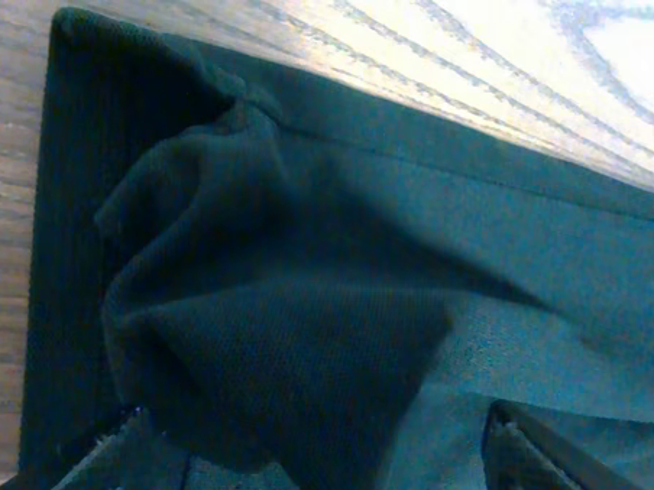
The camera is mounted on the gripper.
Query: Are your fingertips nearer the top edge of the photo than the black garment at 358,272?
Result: no
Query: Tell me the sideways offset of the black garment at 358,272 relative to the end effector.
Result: right: 1.6 centimeters
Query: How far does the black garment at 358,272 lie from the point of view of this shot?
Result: approx. 14.4 centimeters
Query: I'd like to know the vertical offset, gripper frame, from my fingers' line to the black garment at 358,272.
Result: up: 0.6 centimeters
